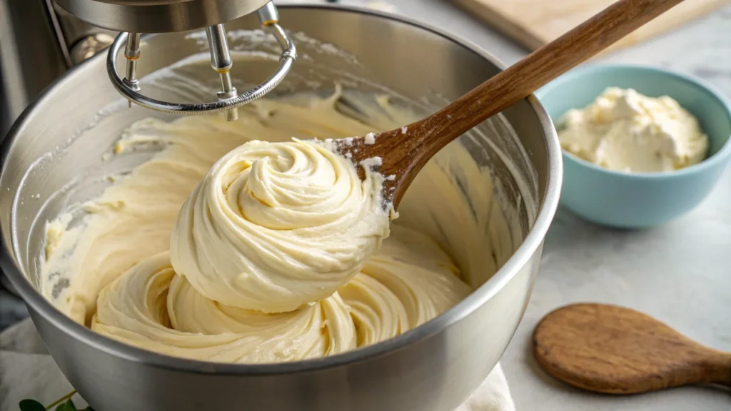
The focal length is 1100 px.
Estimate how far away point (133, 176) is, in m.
0.53
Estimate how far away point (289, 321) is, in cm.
46.7
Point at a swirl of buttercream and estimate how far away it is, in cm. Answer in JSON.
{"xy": [277, 226], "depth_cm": 45.8}
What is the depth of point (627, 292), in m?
0.54
